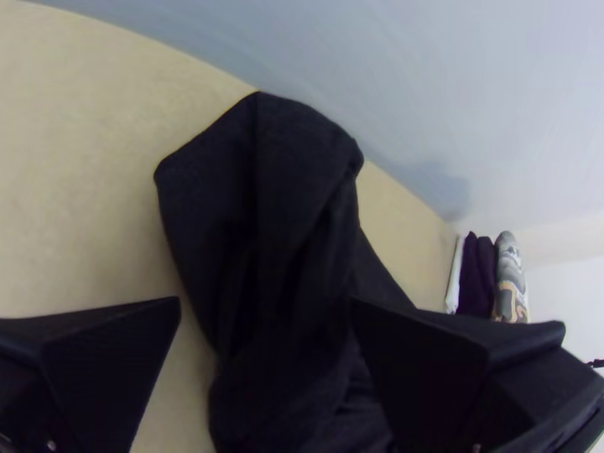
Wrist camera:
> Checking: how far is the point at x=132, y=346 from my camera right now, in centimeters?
6.4
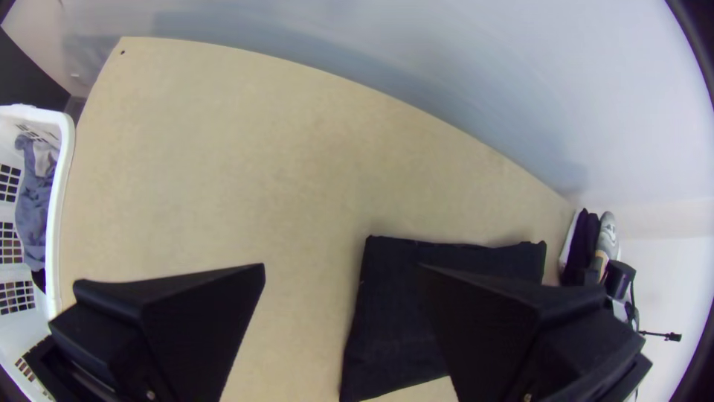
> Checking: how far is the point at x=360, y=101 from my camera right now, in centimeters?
28.9
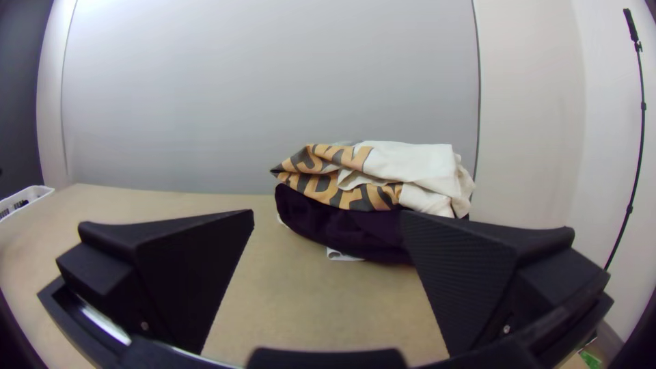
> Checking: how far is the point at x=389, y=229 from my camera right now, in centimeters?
28.1
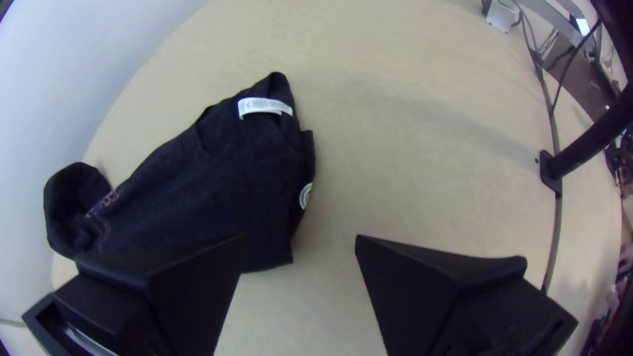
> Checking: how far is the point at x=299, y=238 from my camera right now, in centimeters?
18.9
